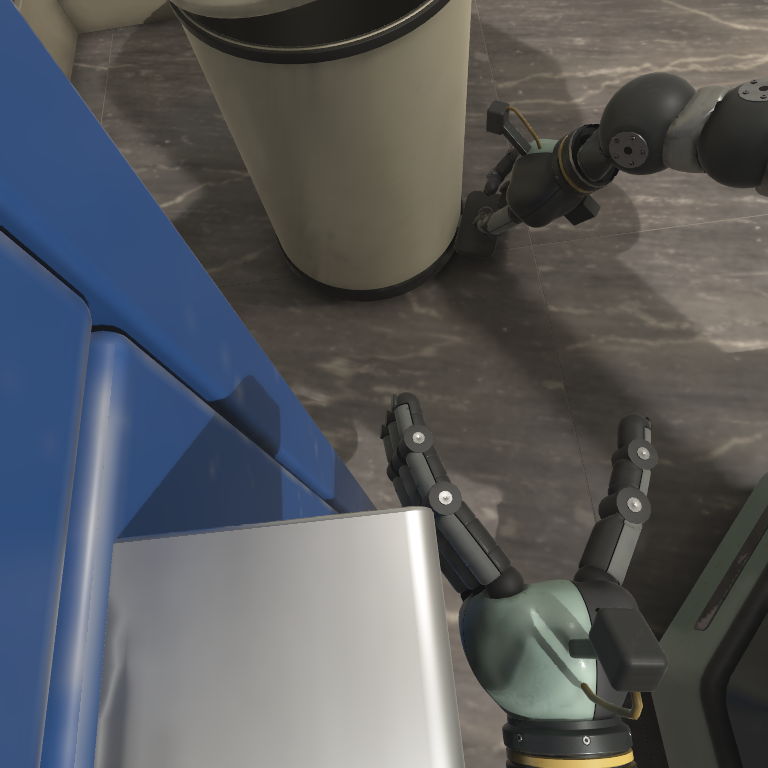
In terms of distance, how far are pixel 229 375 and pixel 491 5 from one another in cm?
100.2

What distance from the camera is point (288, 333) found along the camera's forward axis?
0.696 meters

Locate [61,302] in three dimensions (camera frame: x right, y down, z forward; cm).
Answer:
(-3.2, -0.8, 5.4)

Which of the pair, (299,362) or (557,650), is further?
(299,362)

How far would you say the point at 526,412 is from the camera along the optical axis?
63.0 centimetres

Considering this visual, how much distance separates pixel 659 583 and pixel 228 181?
29.40 inches

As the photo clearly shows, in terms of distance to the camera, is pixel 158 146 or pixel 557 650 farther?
pixel 158 146

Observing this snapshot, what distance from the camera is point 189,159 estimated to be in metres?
0.819

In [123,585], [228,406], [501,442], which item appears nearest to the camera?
[123,585]

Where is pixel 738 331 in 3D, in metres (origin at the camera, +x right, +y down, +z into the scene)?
(0.414, -0.061, 0.640)

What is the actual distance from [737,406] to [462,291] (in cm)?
33.7

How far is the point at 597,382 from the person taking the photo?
634mm

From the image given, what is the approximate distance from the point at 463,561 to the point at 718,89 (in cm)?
39.0

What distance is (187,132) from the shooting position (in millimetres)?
840

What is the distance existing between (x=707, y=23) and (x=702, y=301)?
478 mm

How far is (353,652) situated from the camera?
0.052 m

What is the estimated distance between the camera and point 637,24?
0.831m

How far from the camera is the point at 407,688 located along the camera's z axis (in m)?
0.051

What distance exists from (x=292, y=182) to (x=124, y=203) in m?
0.479

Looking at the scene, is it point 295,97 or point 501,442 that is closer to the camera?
point 295,97

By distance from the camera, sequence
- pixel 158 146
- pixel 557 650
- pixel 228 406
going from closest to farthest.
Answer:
pixel 228 406 < pixel 557 650 < pixel 158 146

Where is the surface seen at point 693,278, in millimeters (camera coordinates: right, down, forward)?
(378, -129, 670)

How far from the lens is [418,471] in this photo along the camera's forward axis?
284 mm
